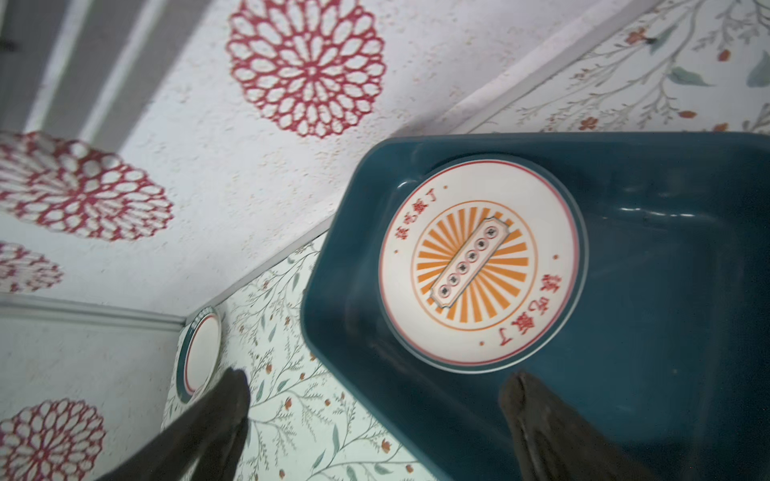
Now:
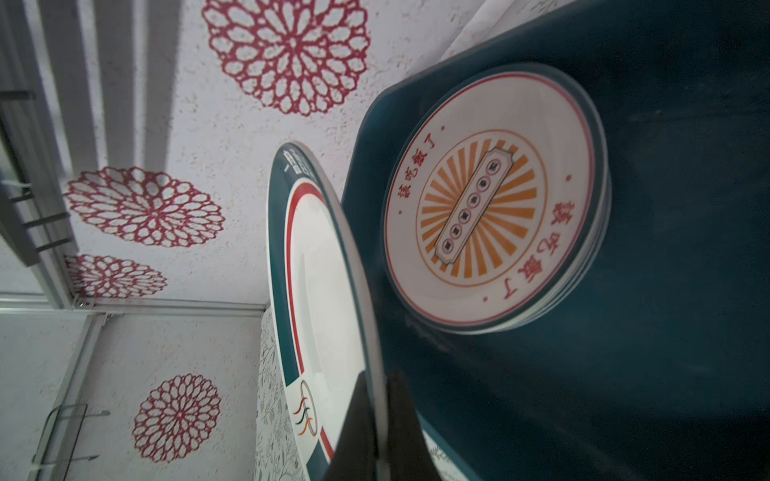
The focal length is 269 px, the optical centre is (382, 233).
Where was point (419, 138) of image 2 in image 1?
[422, 190]
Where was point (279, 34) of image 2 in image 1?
[301, 59]
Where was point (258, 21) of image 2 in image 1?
[285, 42]
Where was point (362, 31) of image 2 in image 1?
[377, 81]
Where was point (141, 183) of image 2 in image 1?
[78, 159]
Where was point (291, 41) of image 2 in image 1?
[311, 69]
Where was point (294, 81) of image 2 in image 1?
[301, 103]
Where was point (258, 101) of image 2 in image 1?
[258, 111]
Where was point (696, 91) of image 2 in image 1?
[629, 211]
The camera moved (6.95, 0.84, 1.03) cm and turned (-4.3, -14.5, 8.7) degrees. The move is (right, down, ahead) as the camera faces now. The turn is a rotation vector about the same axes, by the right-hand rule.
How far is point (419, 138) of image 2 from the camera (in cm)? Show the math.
In image 1: (422, 190)
Lens distortion: small
With the camera's turn undone = (422, 190) rotated by (4.3, 14.5, -8.7) degrees = (488, 154)
Disparity in x = 488 - 419 = 69 px
Pixels from centre = 488 - 382 = 106 px
Depth = (focal length * move right - pixels from centre * move ahead) / disparity = (269 * 6.95 - 106 * 1.03) / 69 = (1869.55 - 109.18) / 69 = 1760.37 / 69 = 25.5 cm
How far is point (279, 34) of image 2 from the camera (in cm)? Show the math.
In image 1: (301, 59)
Lens distortion: small, but non-square pixels can throw off triangulation
Estimated depth ~ 28.9 cm
